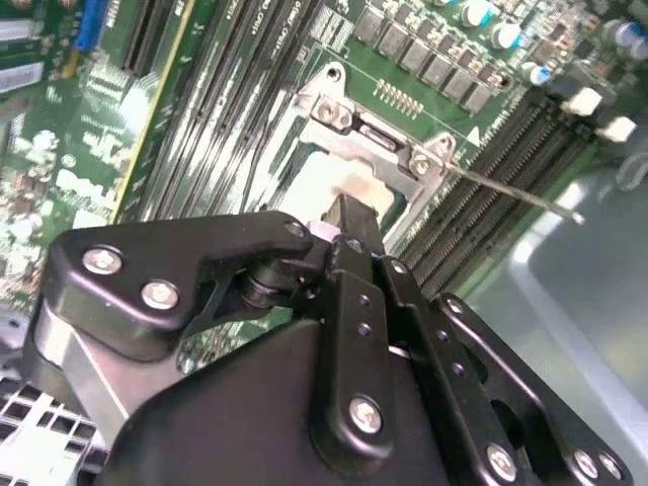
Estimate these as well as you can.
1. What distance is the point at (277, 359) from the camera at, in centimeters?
7.3 centimeters
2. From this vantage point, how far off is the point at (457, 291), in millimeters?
213 millimeters
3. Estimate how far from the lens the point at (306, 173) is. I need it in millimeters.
173 millimeters
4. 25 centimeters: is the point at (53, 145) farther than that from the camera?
no
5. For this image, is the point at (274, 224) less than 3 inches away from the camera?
no
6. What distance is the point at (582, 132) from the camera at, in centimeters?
16.0 centimeters
